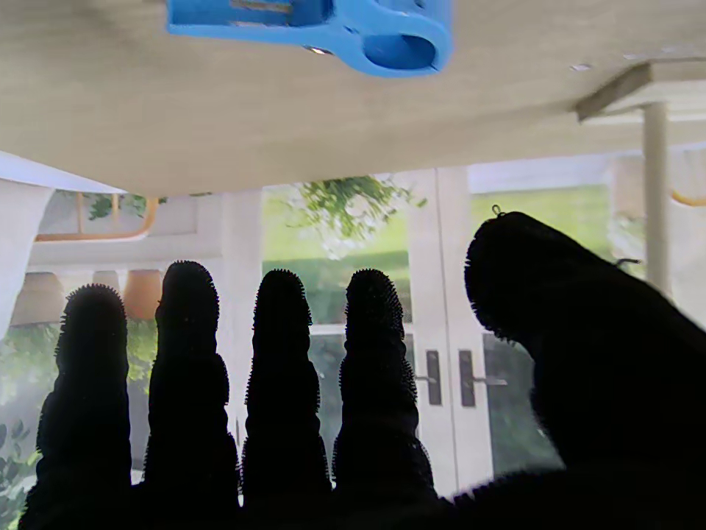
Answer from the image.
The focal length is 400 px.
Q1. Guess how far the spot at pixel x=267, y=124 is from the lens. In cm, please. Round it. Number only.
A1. 36

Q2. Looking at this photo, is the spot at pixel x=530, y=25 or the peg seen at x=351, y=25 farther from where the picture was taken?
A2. spot at pixel x=530, y=25

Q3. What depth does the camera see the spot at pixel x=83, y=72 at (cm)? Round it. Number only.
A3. 25

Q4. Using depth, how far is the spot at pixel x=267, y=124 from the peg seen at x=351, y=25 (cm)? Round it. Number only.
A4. 19

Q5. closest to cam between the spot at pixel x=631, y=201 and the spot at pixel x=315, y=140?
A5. spot at pixel x=315, y=140

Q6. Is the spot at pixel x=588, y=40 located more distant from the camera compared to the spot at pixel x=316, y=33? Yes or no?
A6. yes

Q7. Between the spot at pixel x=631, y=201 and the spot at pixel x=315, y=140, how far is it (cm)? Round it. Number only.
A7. 44

